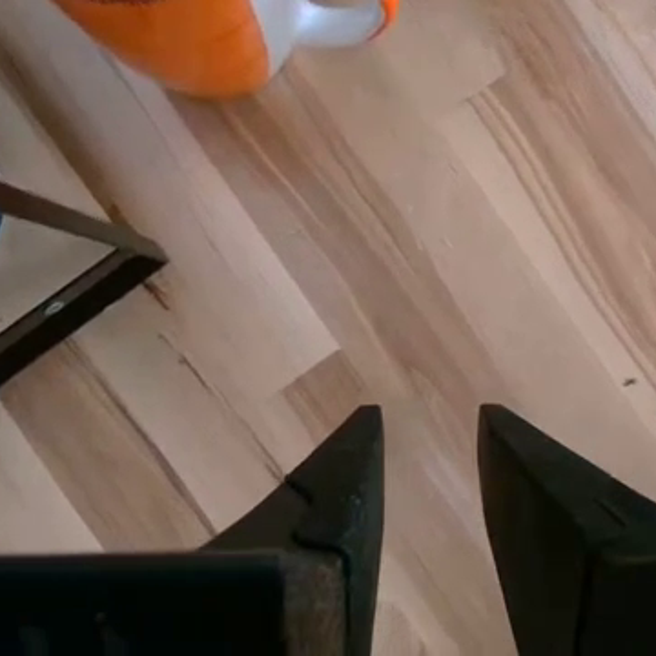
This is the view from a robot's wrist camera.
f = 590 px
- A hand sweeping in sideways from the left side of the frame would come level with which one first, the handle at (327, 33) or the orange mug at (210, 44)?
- the orange mug
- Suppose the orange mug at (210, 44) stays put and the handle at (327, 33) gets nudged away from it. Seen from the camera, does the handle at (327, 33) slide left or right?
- right
